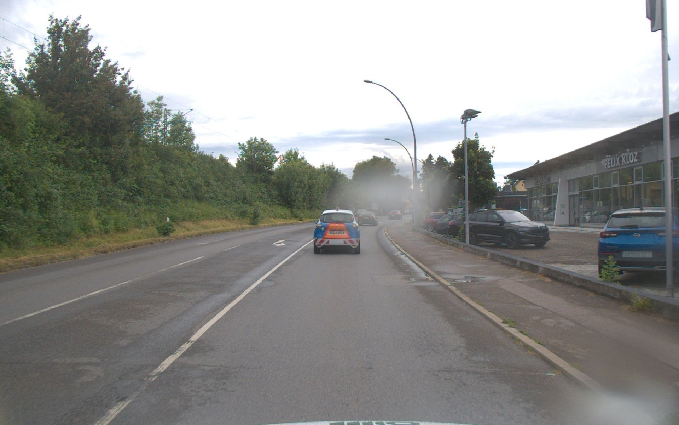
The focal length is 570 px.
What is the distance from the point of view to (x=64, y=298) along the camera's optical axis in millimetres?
9728

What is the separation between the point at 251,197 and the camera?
5594 centimetres

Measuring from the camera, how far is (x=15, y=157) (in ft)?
63.1

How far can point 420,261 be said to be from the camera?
16.4m

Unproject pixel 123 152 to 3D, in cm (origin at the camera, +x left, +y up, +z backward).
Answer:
(1148, 282, -2965)

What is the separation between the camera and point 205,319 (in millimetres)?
7762

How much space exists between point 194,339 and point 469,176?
23.0 m

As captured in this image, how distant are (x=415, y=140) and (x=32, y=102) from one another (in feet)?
76.0

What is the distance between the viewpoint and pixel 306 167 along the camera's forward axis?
253 ft

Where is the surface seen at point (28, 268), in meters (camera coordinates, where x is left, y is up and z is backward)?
(8.42, -1.50, -15.21)

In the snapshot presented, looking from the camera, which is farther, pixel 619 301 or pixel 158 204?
pixel 158 204

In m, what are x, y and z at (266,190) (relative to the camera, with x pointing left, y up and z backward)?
(8.72, 1.93, -63.14)

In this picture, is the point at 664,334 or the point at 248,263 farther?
the point at 248,263

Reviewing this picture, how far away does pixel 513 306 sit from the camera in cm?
886

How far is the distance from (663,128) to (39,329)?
29677 mm

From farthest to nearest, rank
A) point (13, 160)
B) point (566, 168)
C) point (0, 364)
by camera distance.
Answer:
1. point (566, 168)
2. point (13, 160)
3. point (0, 364)

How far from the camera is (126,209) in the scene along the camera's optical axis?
27416 mm

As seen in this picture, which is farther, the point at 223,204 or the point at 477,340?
the point at 223,204

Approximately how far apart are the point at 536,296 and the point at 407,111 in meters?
30.4

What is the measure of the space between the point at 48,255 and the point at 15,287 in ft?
20.2

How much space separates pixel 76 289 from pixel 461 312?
24.0 ft

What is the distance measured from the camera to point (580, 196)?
42.9 metres

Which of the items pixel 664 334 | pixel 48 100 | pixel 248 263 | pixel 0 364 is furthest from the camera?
pixel 48 100
